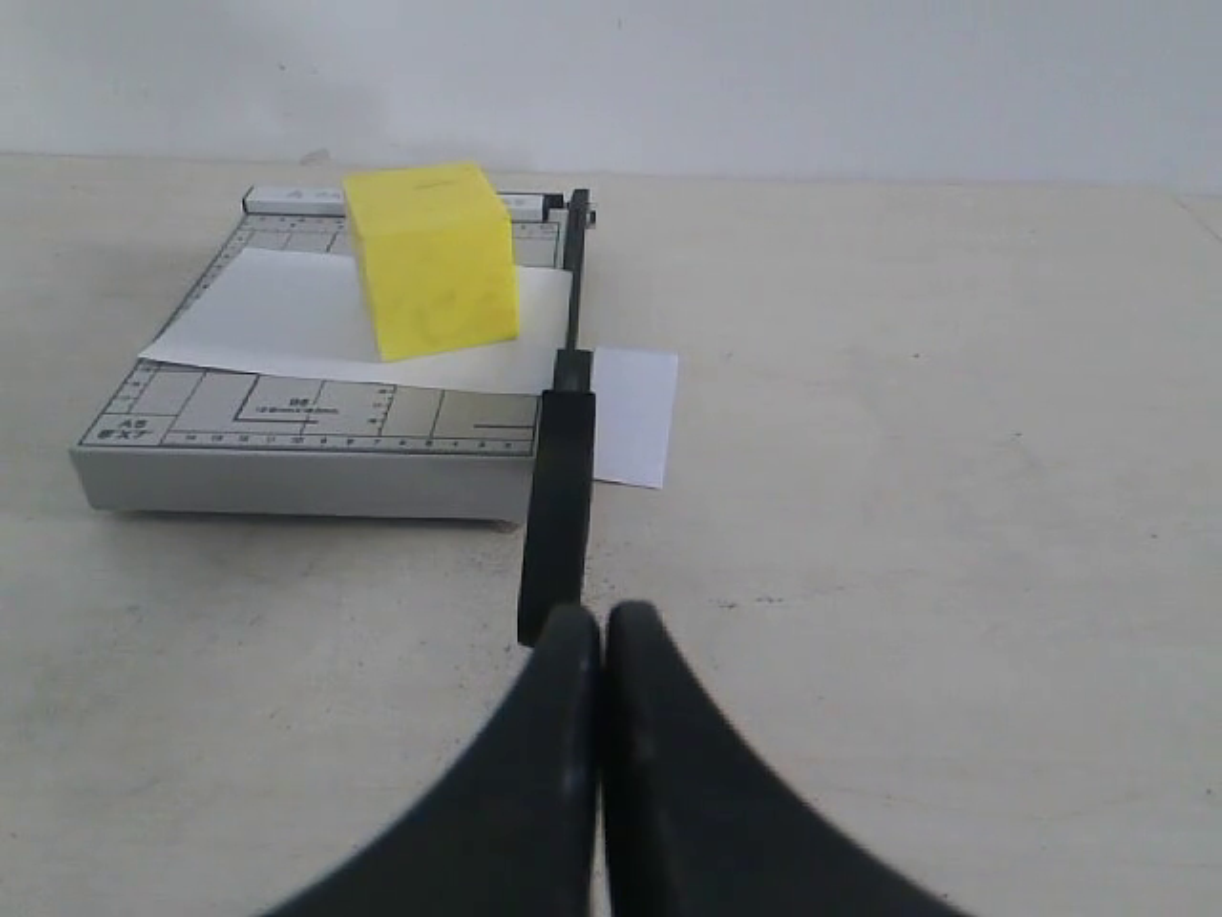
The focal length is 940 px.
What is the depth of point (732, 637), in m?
0.335
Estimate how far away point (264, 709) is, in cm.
30.9
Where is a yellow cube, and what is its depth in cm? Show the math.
Position in the image: (434, 258)
Opposite edges: (420, 169), (453, 350)
Apparent span = sqrt((453 - 420)**2 + (350 - 169)**2) = 184 px
True span ~ 8.0 cm
Distance from the camera = focal length * true span / apparent span = 940 * 8.0 / 184 = 40.9 cm
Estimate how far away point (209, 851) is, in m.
0.271
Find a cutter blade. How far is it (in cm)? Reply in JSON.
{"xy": [564, 409], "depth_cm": 32.7}
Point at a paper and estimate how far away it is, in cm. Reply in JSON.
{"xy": [270, 316], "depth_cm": 43.3}
